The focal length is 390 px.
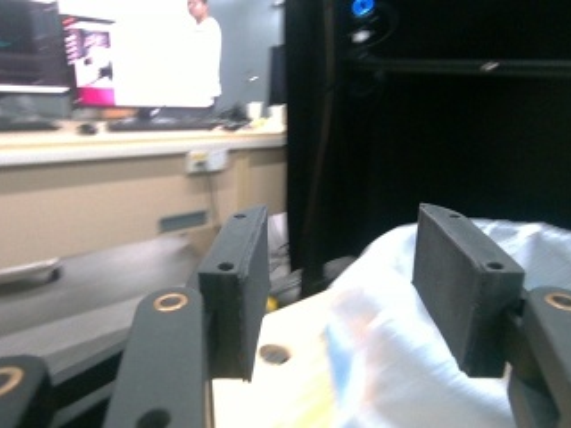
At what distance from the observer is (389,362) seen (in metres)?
0.17

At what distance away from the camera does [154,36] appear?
67.96 inches

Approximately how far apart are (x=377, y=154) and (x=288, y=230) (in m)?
0.51

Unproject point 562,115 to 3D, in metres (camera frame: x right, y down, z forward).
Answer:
(0.748, -0.267, 1.002)

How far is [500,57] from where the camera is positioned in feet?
3.63

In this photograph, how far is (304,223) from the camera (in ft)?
5.61

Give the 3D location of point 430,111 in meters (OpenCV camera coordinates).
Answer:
(0.514, -0.362, 1.341)

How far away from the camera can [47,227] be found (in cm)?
137.7

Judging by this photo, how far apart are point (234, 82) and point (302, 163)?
371.2 centimetres

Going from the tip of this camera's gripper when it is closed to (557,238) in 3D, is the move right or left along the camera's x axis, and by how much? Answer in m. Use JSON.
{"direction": "right", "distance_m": 0.200}

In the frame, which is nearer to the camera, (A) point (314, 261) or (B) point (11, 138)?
(B) point (11, 138)

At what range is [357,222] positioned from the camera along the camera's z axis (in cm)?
175.3

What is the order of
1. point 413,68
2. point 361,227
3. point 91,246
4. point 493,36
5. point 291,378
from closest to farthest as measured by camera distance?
1. point 291,378
2. point 493,36
3. point 413,68
4. point 91,246
5. point 361,227

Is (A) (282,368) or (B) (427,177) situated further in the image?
(B) (427,177)

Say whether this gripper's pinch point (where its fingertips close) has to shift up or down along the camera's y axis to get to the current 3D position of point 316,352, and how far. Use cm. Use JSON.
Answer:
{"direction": "down", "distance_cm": 19.9}

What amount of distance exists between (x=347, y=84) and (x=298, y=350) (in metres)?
1.23

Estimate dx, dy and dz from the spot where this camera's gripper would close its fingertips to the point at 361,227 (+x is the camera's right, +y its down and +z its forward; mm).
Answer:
(330, 53, 1631)

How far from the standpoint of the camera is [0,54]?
145.3cm

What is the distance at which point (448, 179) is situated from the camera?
133.3 cm

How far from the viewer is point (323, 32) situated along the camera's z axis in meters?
1.42

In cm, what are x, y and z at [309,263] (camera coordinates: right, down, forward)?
(11.0, 22.1, 174.3)

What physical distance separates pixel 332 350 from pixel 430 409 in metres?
0.09

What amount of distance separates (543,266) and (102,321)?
5.470 feet

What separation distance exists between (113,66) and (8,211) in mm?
741

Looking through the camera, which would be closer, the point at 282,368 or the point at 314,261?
the point at 282,368

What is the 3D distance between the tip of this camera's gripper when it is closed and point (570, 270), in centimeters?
27.3

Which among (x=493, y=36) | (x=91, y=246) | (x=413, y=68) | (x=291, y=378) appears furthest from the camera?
(x=91, y=246)
